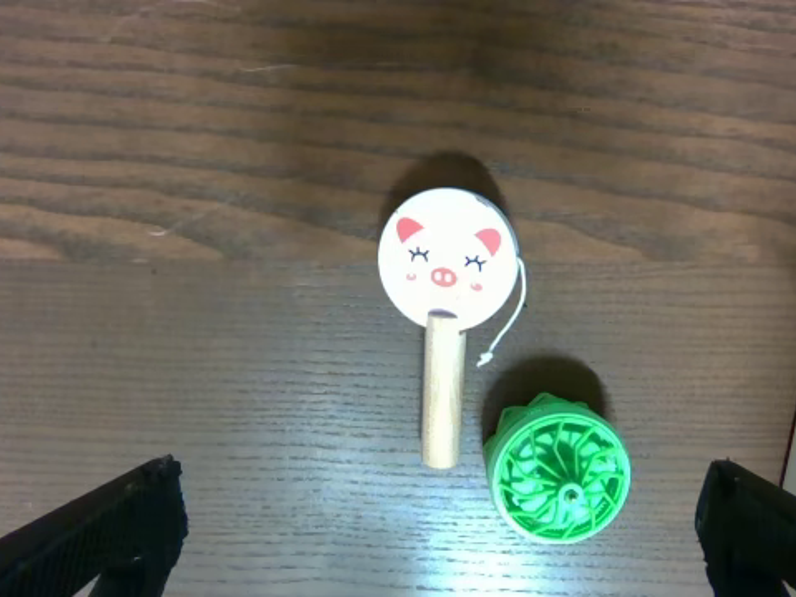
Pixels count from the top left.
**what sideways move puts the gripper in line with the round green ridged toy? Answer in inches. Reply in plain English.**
Estimate: 1.7 inches right.

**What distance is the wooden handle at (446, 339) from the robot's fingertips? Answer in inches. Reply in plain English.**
It measures 3.9 inches.

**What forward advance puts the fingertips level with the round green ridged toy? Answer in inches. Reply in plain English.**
Close to 3.0 inches.

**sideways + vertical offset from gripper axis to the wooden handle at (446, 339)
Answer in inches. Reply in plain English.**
It's 0.2 inches right and 1.0 inches down in the gripper's frame.

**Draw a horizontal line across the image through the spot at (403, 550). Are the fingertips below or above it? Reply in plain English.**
In the image, the fingertips are above the spot at (403, 550).

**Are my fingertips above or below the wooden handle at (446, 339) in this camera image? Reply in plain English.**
In the camera image, the fingertips are below the wooden handle at (446, 339).

